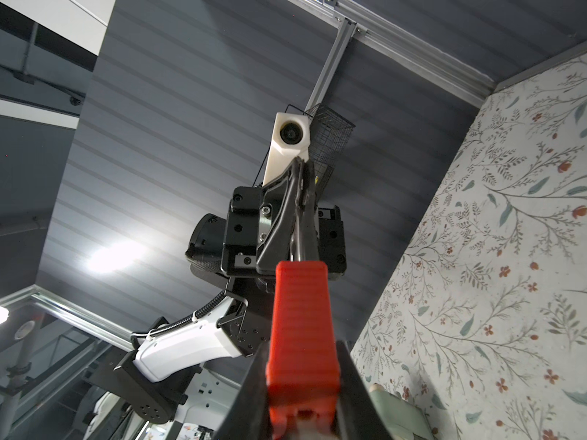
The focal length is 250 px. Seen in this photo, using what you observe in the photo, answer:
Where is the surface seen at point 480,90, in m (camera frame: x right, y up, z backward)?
(0.461, 0.301, -0.581)

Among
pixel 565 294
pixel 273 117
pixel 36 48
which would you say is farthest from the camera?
pixel 36 48

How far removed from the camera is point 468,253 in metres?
0.413

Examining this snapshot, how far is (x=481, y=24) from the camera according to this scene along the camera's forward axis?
1.474ft

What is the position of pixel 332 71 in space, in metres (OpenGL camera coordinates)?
(0.098, 0.351, -0.607)

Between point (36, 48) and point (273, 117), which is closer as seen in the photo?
point (273, 117)

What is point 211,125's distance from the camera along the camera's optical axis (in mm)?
665

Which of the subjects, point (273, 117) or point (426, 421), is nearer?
point (426, 421)

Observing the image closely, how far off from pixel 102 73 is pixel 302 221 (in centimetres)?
80.9

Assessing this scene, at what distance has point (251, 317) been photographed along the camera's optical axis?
275 millimetres

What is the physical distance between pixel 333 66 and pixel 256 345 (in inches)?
23.82

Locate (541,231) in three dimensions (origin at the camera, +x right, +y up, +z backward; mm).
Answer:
(324, -13, -307)

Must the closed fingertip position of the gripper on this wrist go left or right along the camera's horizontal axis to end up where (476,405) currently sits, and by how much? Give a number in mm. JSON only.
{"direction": "right", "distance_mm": 224}

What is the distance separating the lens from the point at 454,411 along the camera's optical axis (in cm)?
32.4

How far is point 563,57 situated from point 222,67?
69.5cm

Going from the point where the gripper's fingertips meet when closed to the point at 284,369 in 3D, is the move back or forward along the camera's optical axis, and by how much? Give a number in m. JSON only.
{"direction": "back", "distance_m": 0.027}

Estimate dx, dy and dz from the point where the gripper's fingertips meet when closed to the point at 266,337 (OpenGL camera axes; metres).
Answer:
(-0.034, -0.077, -0.189)

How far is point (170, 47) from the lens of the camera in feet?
2.094

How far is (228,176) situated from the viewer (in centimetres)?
68.6

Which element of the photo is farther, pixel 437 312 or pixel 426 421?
pixel 437 312

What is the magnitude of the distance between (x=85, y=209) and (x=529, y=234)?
991 mm

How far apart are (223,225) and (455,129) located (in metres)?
0.654

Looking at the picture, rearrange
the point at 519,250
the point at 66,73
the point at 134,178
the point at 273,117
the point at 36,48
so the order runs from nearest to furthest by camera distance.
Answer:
the point at 519,250, the point at 273,117, the point at 134,178, the point at 36,48, the point at 66,73

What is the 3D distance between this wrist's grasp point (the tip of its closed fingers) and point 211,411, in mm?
410

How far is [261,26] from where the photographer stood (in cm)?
61.6

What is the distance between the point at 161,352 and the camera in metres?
0.361

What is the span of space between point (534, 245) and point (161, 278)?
33.05 inches
